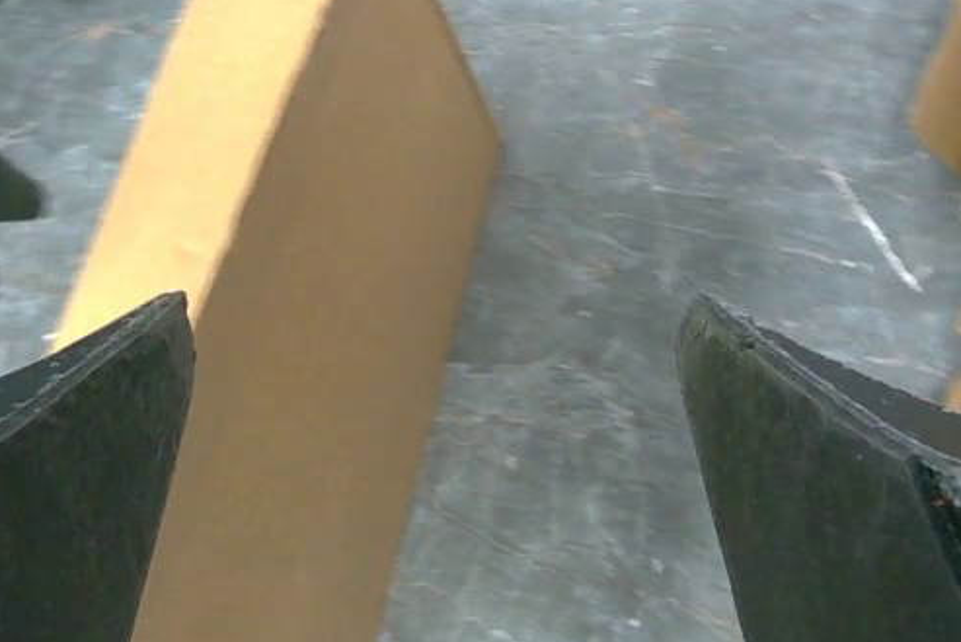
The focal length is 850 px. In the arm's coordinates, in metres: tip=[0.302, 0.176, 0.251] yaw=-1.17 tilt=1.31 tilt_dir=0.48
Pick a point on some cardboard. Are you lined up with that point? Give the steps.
Cardboard: at (305, 278)
Where the gripper would land if lowered straight down: (593, 467)
Error right in the image: about -0.068 m
Error up in the image: about 0.041 m
Image right, in the arm's axes = (cos(yaw), sin(yaw)) = (cos(-1.17), sin(-1.17)) = (0.390, -0.921)
Image up, in the arm's axes = (-sin(yaw), cos(yaw)) = (0.921, 0.390)
Move = error right * image right + error up * image up = -0.068 * (0.390, -0.921) + 0.041 * (0.921, 0.390) = (0.011, 0.079) m
Goal = tip + move = (0.302, 0.176) + (0.011, 0.079) = (0.313, 0.255) m
Length of the move = sqrt(0.011^2 + 0.079^2) = 0.080 m
Lined up (within 0.02 m)? 0.080 >= 0.02, so no
